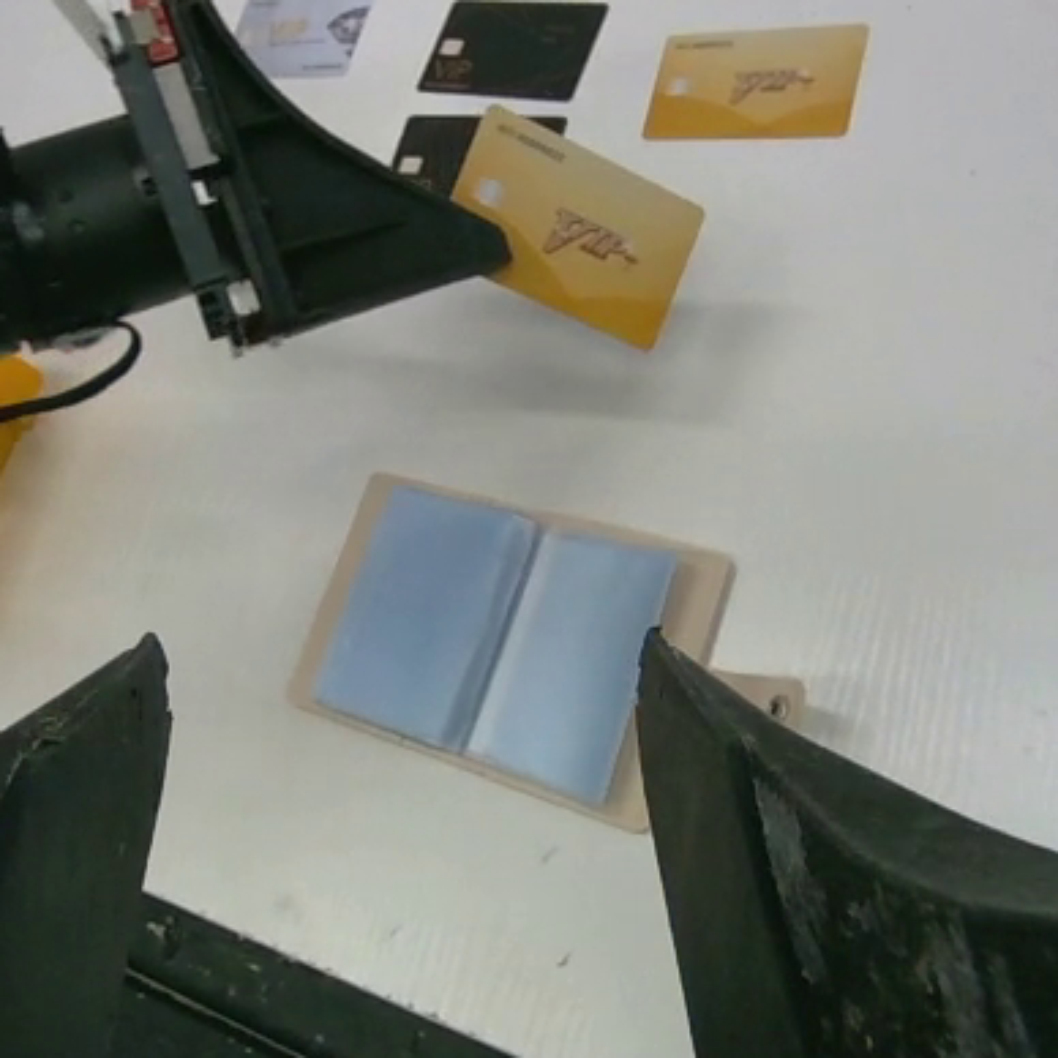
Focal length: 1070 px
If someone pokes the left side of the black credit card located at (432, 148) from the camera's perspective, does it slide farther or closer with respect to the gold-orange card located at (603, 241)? closer
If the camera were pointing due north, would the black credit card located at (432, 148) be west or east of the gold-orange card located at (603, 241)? west
